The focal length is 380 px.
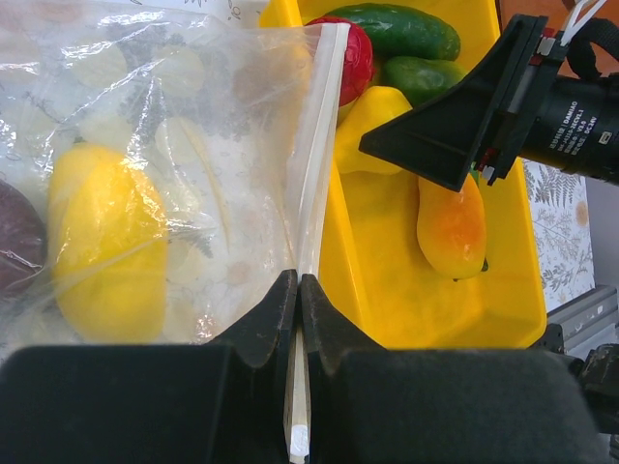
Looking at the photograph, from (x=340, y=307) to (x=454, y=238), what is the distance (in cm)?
13.6

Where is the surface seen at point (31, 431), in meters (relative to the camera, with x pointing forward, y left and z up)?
(0.029, 0.021, -0.015)

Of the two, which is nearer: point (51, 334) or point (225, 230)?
point (51, 334)

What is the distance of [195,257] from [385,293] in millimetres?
188

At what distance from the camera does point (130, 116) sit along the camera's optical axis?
0.253 meters

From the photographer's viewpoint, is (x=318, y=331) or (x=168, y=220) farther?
(x=168, y=220)

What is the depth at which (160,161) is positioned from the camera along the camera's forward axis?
261 mm

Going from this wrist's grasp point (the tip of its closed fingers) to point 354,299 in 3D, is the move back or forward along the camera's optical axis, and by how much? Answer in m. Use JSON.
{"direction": "forward", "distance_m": 0.124}

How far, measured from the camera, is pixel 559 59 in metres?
0.210

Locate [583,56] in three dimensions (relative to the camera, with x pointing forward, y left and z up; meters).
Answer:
(0.224, -0.168, 0.107)

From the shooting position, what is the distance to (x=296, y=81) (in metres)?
0.268

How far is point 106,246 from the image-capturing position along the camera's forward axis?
20.6 centimetres

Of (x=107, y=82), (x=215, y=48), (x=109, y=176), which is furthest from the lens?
(x=215, y=48)

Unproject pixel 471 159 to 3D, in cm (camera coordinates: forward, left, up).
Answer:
(23.3, -10.5, 4.7)

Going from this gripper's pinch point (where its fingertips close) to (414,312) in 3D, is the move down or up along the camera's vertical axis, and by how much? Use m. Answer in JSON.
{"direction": "down", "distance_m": 0.061}

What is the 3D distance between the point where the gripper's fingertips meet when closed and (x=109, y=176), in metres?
0.133

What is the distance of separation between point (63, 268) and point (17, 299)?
0.121ft

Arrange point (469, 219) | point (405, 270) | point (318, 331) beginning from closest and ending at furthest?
1. point (318, 331)
2. point (469, 219)
3. point (405, 270)

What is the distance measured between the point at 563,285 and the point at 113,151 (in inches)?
24.09

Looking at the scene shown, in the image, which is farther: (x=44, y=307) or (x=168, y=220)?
(x=168, y=220)

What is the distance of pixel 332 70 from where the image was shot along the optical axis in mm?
167

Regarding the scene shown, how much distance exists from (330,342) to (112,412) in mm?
55

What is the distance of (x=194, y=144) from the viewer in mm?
275

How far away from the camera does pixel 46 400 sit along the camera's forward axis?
0.030 metres

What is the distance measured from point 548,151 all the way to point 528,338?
244 millimetres

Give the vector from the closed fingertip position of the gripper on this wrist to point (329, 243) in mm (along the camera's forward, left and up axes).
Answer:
(129, -21, 12)

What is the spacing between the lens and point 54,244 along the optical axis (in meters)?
0.212
